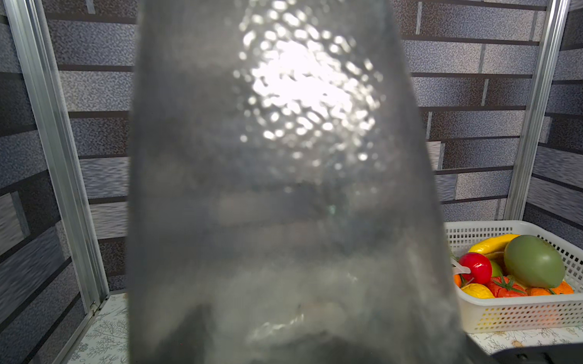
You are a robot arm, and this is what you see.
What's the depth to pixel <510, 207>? 815 mm
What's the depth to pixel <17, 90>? 484 mm
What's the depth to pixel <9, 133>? 466 mm
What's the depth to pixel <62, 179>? 567 mm
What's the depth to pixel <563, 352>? 122 mm
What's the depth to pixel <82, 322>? 630 mm
